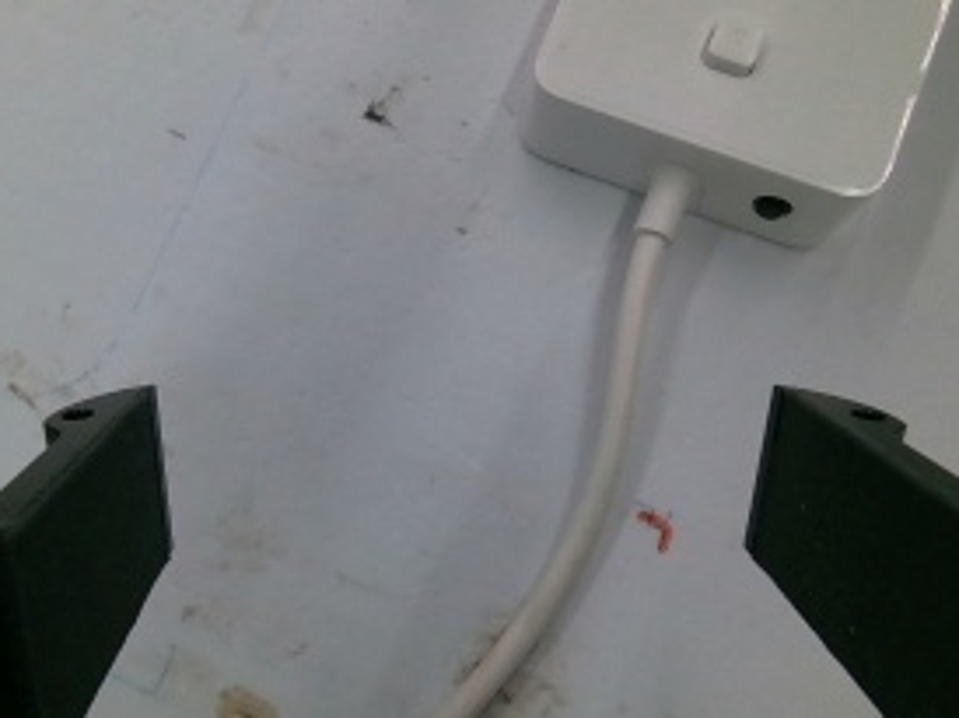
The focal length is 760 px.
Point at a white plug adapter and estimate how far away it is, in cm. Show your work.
Position in the image: (754, 92)
Endpoints: (523, 122), (908, 122)
Size in the image = 908 - 523 = 385 px
True size ≈ 8.8 cm
Depth = focal length * true size / size in the image = 760 * 8.8 / 385 = 17.4 cm
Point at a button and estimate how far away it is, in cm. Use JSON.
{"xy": [733, 40], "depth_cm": 17.8}
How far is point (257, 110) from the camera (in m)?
0.220
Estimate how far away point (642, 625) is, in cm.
18.6
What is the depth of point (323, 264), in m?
0.210
